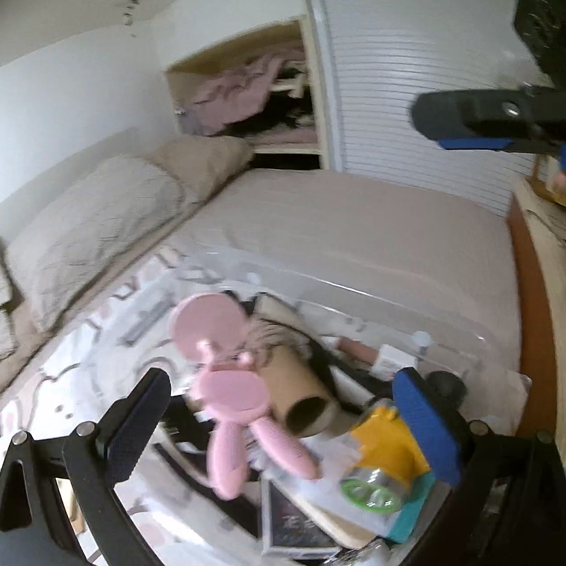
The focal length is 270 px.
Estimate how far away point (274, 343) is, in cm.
25.5
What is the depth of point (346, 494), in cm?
15.1
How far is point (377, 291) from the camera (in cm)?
51.1
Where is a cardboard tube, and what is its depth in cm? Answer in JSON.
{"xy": [302, 418], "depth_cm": 19.2}
